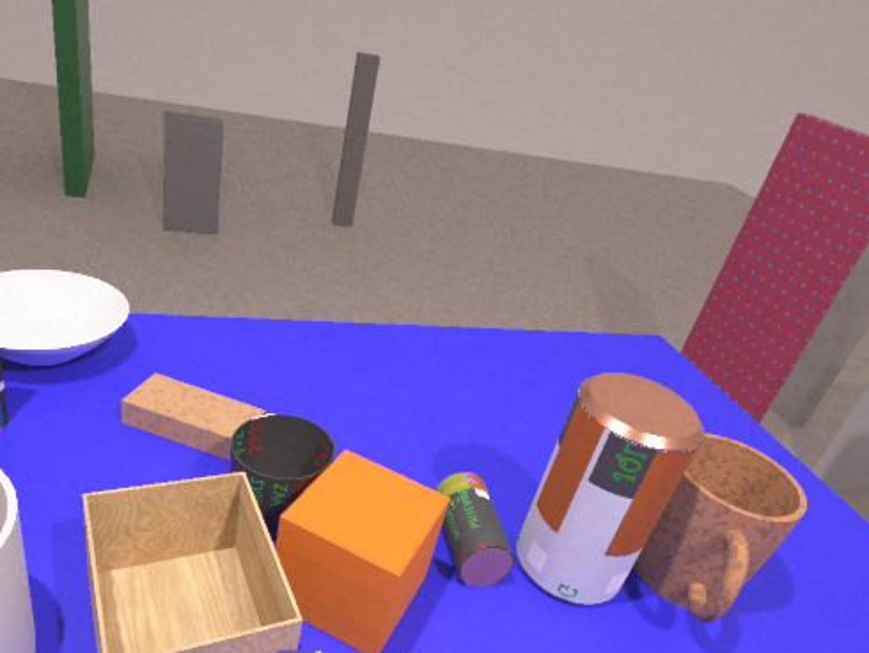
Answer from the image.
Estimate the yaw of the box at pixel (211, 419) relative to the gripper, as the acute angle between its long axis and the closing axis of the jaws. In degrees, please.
14 degrees.
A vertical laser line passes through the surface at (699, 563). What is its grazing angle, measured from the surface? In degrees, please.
5 degrees.
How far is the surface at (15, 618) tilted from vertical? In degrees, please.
0 degrees.
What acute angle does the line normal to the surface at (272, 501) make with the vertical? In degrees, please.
84 degrees.
